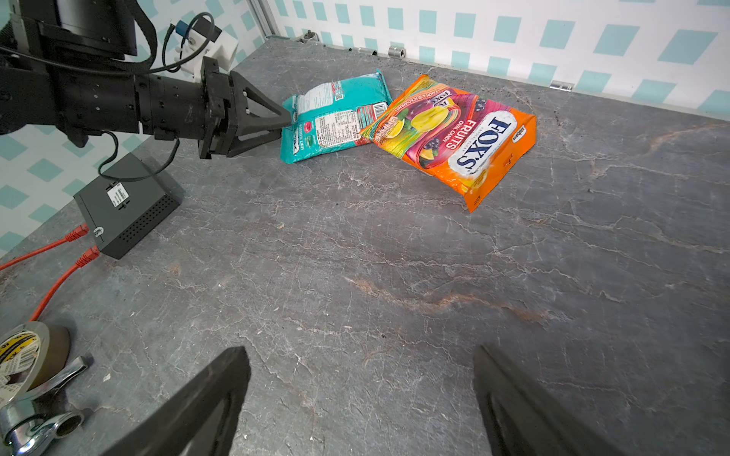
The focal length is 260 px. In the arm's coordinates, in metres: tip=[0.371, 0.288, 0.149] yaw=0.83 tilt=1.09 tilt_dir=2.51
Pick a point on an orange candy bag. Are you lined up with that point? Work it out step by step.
Orange candy bag: at (460, 135)
Spot straight below the gripper: (394, 392)
Error right in the picture ≈ 0.096 m
Error up in the picture ≈ 0.237 m
Picture right, in the arm's axes = (cos(yaw), sin(yaw)) = (cos(0.83), sin(0.83)) = (0.675, 0.738)
Picture up, in the arm's axes = (-sin(yaw), cos(yaw)) = (-0.738, 0.675)
Move = error right × picture right + error up × picture up = 0.096 × (0.675, 0.738) + 0.237 × (-0.738, 0.675) = (-0.110, 0.231) m
Target = tip + move = (0.371, 0.288) + (-0.110, 0.231) = (0.261, 0.519) m
Distance to move = √((-0.110)² + 0.231²) = 0.256 m
Lined up (within 0.02 m)? 0.256 ≥ 0.02, so no
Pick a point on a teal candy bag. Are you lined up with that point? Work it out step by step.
Teal candy bag: at (340, 106)
Spot straight below the gripper: (394, 392)
Error right in the picture ≈ -0.049 m
Error up in the picture ≈ 0.321 m
Picture right, in the arm's axes = (cos(yaw), sin(yaw)) = (cos(0.83), sin(0.83)) = (0.675, 0.738)
Picture up, in the arm's axes = (-sin(yaw), cos(yaw)) = (-0.738, 0.675)
Move = error right × picture right + error up × picture up = -0.049 × (0.675, 0.738) + 0.321 × (-0.738, 0.675) = (-0.270, 0.181) m
Target = tip + move = (0.371, 0.288) + (-0.270, 0.181) = (0.101, 0.469) m
Distance to move = √((-0.270)² + 0.181²) = 0.325 m
Lined up (within 0.02 m)? 0.325 ≥ 0.02, so no
